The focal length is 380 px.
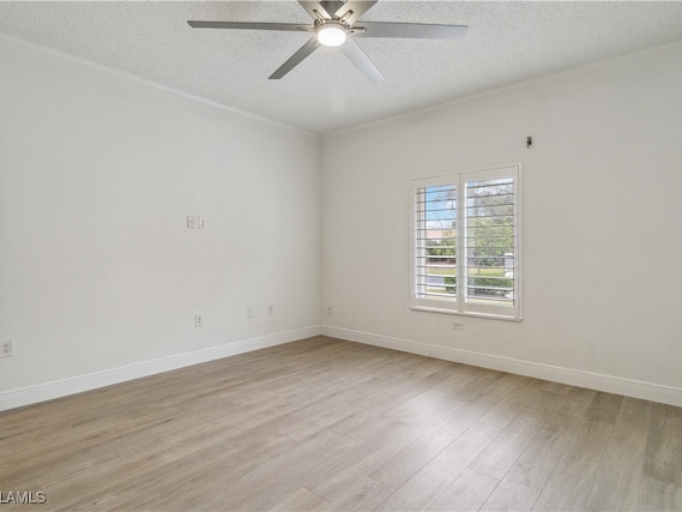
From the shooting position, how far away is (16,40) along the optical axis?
2.98 m

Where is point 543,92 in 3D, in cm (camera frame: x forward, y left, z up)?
(355, -189, 152)

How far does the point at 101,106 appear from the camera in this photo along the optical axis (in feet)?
11.2

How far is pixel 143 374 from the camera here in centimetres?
368

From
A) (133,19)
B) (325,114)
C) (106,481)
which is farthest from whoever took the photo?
(325,114)

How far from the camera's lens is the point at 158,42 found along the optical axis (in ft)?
9.84

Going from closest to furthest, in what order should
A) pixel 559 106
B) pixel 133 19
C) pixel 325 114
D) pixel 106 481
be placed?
1. pixel 106 481
2. pixel 133 19
3. pixel 559 106
4. pixel 325 114

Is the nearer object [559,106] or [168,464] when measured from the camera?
[168,464]

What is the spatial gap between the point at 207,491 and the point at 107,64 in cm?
347

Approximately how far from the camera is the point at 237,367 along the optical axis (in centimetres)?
396

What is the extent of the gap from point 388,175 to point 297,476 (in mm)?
3541

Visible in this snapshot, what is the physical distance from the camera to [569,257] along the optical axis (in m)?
3.41

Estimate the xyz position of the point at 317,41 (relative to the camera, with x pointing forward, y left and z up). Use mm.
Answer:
(2389, 147, 1330)

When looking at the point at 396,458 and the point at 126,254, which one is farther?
the point at 126,254

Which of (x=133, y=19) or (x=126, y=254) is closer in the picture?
(x=133, y=19)

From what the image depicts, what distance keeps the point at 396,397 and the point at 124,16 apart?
11.3 ft

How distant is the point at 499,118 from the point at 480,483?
10.7 feet

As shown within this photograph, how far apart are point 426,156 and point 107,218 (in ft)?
10.8

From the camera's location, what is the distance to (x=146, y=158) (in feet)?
12.2

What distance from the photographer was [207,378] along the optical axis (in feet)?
11.9

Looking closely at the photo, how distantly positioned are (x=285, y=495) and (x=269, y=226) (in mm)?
3402

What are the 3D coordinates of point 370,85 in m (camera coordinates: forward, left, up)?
(3.74, -0.29, 1.66)

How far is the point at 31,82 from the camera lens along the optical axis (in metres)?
3.07
